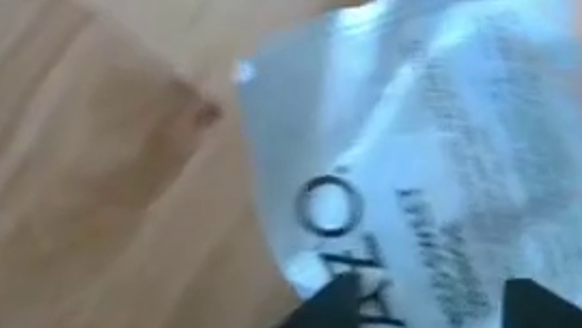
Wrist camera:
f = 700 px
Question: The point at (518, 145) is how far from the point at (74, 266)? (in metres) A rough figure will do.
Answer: 0.07

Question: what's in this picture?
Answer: a blurry close-up of a clear or whitish plastic packet with dark printing on it, lying on a wooden surface, with dark gripper tips at the bottom edge.

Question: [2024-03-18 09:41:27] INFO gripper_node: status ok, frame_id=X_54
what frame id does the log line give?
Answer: the frame id is X_54.

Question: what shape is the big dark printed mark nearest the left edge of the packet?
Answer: it's a round ring, like a letter o.

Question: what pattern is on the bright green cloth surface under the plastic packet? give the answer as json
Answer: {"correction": "the surface isn't green cloth, it's brown wood", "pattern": "wood grain with a dark knot-like spot"}

